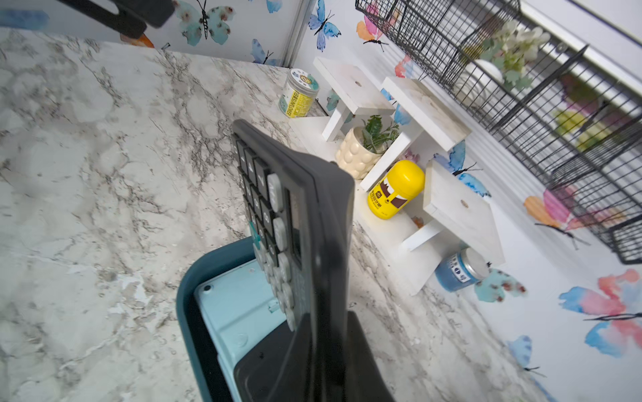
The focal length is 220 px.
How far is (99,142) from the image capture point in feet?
1.087

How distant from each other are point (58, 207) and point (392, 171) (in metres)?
0.497

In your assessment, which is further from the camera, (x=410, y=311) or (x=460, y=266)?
(x=460, y=266)

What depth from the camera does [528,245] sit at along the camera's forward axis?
0.443m

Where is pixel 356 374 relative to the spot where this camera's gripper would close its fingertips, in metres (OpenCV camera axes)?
(0.009, -0.006, -0.033)

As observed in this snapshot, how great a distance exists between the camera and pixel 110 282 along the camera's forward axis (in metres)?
0.251

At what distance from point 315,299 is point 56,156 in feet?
1.393

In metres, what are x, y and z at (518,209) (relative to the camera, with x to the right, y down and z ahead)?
(0.388, 0.019, 0.444)

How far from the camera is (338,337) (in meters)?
0.068

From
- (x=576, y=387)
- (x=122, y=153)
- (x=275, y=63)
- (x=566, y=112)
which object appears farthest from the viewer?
(x=275, y=63)

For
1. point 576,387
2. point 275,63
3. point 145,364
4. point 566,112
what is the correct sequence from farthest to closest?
point 275,63, point 576,387, point 566,112, point 145,364

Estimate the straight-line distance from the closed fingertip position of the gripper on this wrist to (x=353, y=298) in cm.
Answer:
30.9

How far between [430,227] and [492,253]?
0.365 feet

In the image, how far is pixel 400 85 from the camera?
14.57 inches

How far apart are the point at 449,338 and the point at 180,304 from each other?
1.506 feet

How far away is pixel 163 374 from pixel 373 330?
0.929ft

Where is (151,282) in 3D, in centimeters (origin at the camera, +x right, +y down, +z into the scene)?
(-20.5, 9.2, 26.8)

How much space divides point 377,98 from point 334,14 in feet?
1.072

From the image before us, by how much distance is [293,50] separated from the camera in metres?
0.743

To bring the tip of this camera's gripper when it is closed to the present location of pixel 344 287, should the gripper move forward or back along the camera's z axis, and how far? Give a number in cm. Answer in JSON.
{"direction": "back", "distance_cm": 2.8}

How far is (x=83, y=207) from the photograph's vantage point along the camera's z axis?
278 millimetres

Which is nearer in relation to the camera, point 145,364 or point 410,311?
point 145,364

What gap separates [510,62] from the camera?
34.6 cm

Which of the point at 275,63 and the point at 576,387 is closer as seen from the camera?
the point at 576,387

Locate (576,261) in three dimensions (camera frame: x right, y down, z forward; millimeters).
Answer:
(455, 104, 401)

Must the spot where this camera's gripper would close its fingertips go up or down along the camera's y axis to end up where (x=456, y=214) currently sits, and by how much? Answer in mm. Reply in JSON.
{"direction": "up", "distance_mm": 28}

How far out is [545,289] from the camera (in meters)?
0.437
